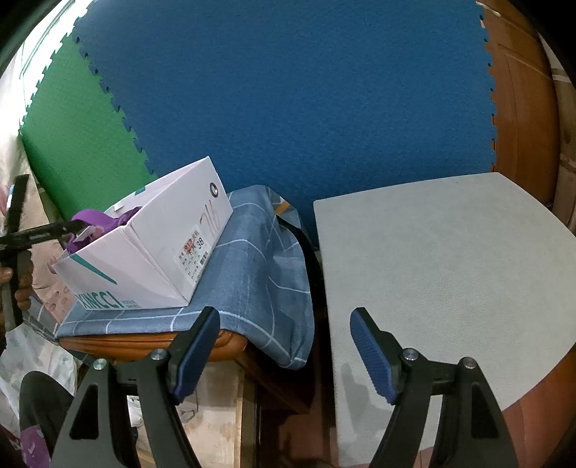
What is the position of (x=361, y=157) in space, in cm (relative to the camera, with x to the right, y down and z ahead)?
(17.9, -21.2, 46.2)

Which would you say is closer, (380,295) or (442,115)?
(380,295)

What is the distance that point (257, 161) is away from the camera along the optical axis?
490 millimetres

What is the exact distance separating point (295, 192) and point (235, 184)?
0.491 feet

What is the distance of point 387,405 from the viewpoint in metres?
0.12

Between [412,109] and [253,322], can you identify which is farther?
[412,109]

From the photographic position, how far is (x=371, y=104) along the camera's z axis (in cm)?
37.8

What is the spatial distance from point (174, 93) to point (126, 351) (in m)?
0.52

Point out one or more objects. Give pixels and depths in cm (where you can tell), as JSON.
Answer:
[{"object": "box", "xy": [158, 252], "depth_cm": 20.0}, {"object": "wooden stool", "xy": [144, 346], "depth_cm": 19.9}, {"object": "bra", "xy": [97, 220]}, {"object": "wooden tabletop", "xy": [443, 281], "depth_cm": 19.1}, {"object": "blue checked cloth", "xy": [259, 259], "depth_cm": 30.2}]

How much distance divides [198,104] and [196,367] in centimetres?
51.7

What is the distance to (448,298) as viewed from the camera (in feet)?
0.57

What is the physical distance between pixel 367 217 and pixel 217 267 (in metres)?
0.23

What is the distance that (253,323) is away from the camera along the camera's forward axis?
0.21m

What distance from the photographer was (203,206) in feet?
0.99

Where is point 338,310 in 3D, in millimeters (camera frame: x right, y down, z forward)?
(54, 62, 211)

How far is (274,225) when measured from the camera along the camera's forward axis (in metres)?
0.43

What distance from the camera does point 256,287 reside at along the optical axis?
255 millimetres

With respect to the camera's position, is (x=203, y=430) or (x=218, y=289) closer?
(x=218, y=289)
